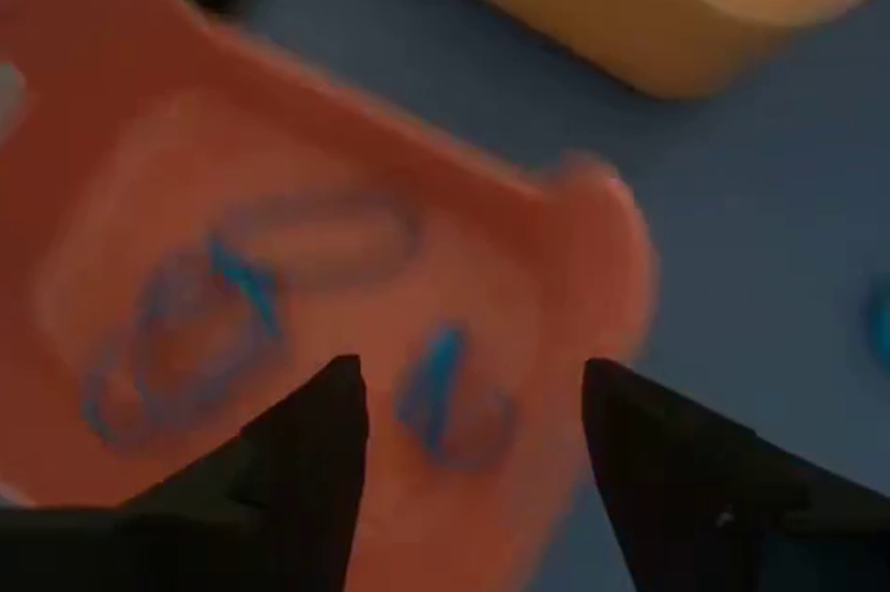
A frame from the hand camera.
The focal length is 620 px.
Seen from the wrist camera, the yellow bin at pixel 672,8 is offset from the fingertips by 61 mm to the right.
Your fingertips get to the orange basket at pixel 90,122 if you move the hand 132 mm to the left, 35 mm up and 131 mm forward.
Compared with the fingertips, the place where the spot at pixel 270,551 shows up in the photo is lower.
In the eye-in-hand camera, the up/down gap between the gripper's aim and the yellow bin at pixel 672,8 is 70 mm up.
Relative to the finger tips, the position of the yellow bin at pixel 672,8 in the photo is higher.
